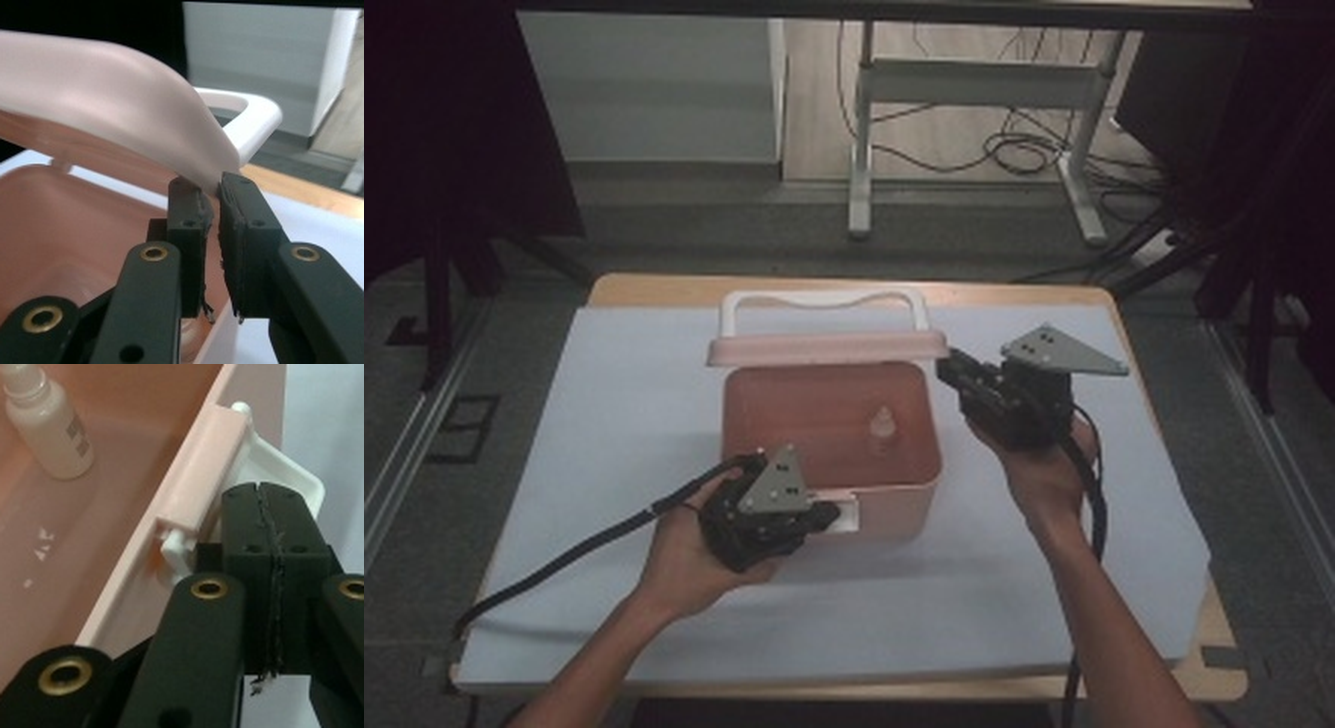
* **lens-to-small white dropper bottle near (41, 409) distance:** 21.9 cm
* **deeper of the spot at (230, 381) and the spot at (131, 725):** the spot at (230, 381)
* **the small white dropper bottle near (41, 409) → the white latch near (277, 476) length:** 14.4 cm
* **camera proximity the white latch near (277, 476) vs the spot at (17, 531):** the white latch near (277, 476)
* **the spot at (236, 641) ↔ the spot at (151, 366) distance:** 20.1 cm
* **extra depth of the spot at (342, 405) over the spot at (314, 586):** 17.5 cm
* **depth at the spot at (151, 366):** 23.2 cm
